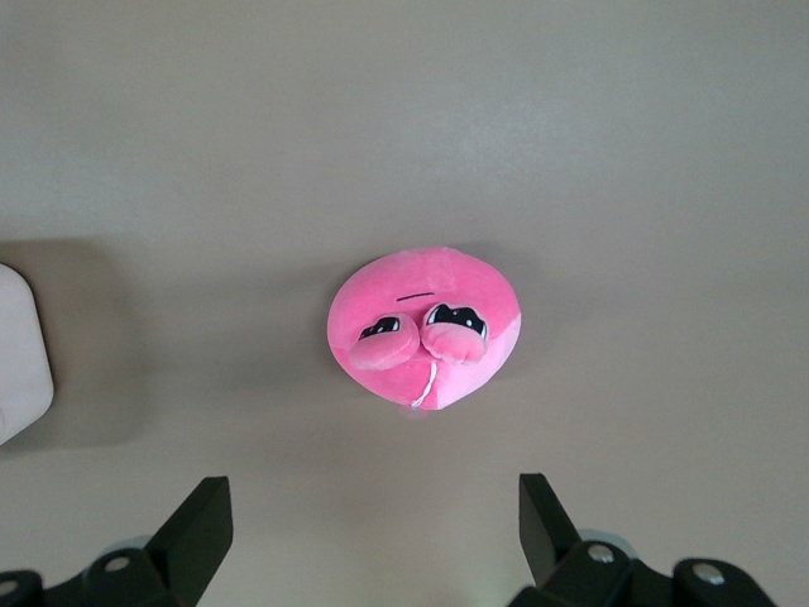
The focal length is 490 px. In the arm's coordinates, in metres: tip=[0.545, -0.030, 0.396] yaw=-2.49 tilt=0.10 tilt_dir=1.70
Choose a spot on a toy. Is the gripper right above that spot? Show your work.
Toy: at (425, 321)
Where the gripper would land: (405, 322)
Gap right in the picture ≈ 0.016 m
Gap up in the picture ≈ -0.001 m
Picture right, in the arm's axes = (cos(yaw), sin(yaw)) = (cos(-2.49), sin(-2.49)) = (-0.795, -0.606)
Picture up, in the arm's axes = (-sin(yaw), cos(yaw)) = (0.606, -0.795)
Move = gap right × picture right + gap up × picture up = 0.016 × (-0.795, -0.606) + (-0.001) × (0.606, -0.795) = (-0.013, -0.009) m
Target = tip + move = (0.545, -0.030) + (-0.013, -0.009) = (0.532, -0.039) m
Length of the move = √((-0.013)² + (-0.009)²) = 0.016 m
Lined up (within 0.02 m)? 0.016 < 0.02, so yes
